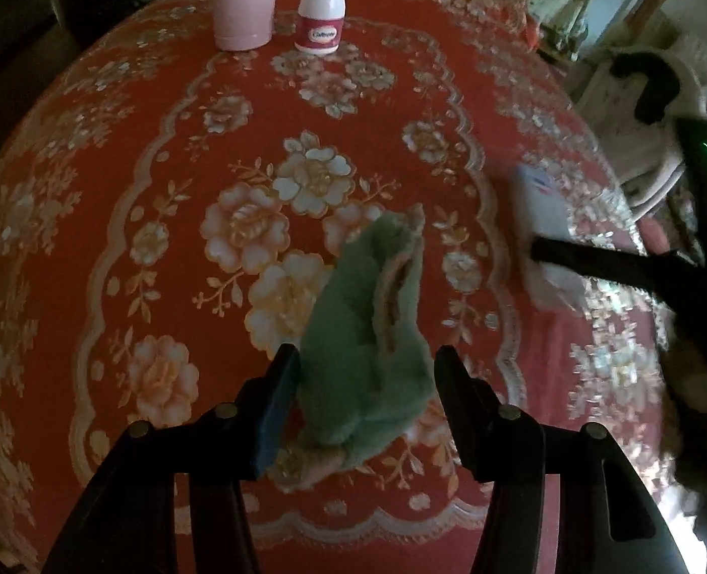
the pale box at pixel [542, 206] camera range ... 7.6 in
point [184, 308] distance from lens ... 6.1 in
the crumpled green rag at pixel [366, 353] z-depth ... 5.0 in
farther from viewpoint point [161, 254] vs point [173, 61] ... Point [173, 61]
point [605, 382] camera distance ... 7.2 in
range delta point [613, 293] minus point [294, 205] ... 1.2 in
